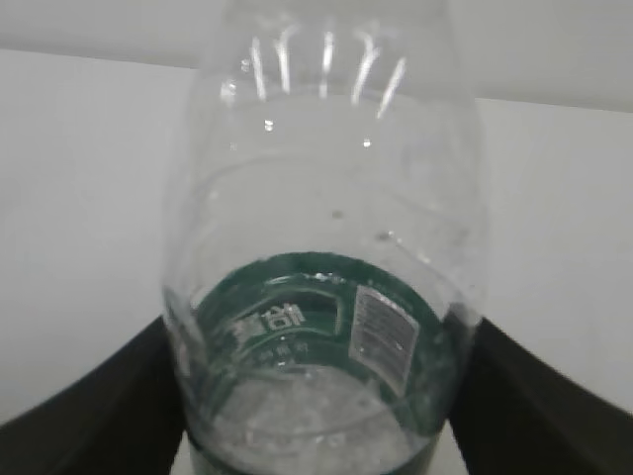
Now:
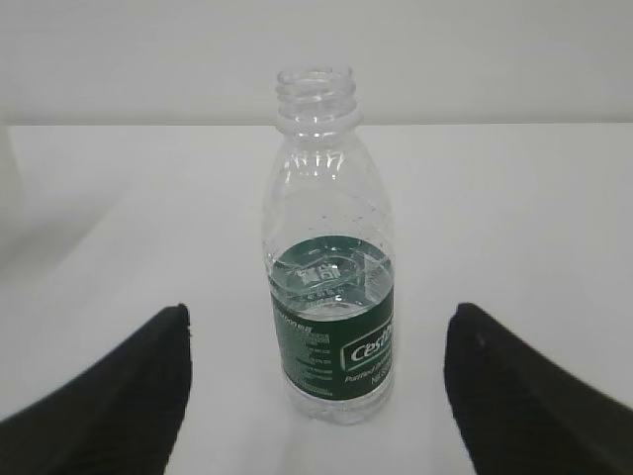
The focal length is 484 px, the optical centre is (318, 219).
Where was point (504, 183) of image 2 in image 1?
[545, 186]
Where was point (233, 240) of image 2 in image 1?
[147, 236]
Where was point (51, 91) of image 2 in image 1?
out of view
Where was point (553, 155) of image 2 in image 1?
[607, 152]
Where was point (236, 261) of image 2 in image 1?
[144, 272]
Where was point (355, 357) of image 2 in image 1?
out of view
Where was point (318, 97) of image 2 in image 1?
out of view
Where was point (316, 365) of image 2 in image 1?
out of view
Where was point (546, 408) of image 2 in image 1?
on the gripper
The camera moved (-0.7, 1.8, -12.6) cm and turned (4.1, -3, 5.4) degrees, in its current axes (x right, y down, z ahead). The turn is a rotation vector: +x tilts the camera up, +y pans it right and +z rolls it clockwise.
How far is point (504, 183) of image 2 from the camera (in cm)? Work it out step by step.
Match in image 1: (545, 186)
Lens distortion: small
Without the rotation = (545, 186) rotated by (-4.1, 3, -5.4) degrees = (573, 197)
Shift in x = 573 - 504 = 69 px
Pixels from centre = 573 - 318 = 255 px
Depth = (focal length · move right - pixels from centre · move ahead) / shift = (484 · (-0.7) - 255 · (-12.6)) / 69 = (-338.8 - (-3213)) / 69 = 2874.2 / 69 = 41.7 cm
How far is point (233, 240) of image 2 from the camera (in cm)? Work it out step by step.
Match in image 1: (147, 236)
Lens distortion: small
Without the rotation = (147, 236) rotated by (-4.1, 3, -5.4) degrees = (178, 285)
Shift in x = 178 - 233 = -55 px
Pixels from centre = 178 - 318 = -140 px
Depth = (focal length · move right - pixels from centre · move ahead) / shift = (484 · (-0.7) - (-140) · (-12.6)) / (-55) = (-338.8 - 1764) / (-55) = -2102.8 / (-55) = 38.2 cm
